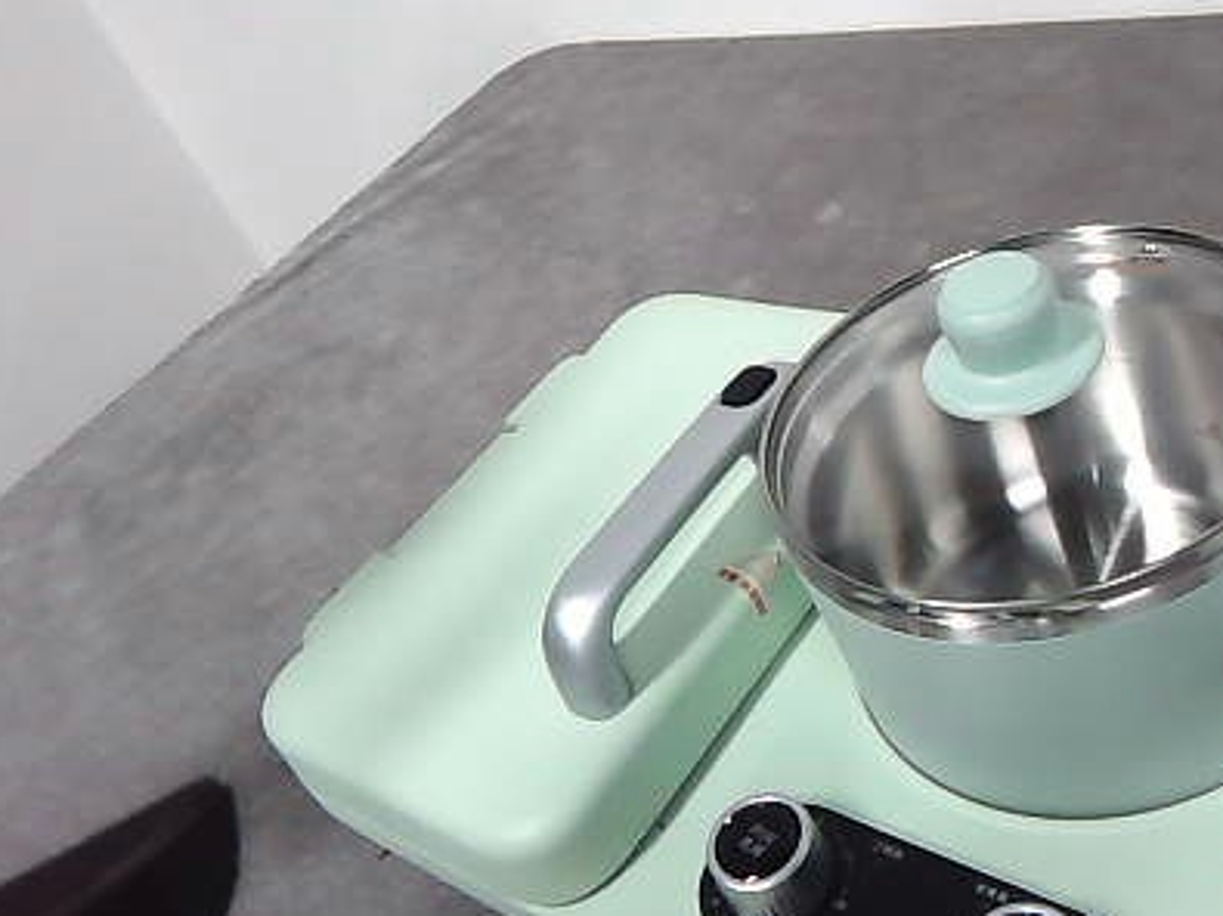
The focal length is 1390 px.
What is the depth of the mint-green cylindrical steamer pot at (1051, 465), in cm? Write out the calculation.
Physical size ~ 16.8 cm
Opposite edges: (1093, 815), (1100, 228)
Size in the image = sqrt((1100 - 1093)**2 + (815 - 228)**2) = 587 px
Distance = focal length * physical size / size in the image = 1390 * 16.8 / 587 = 39.8 cm
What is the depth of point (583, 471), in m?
0.530
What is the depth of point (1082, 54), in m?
0.811
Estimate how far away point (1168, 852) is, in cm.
37.5
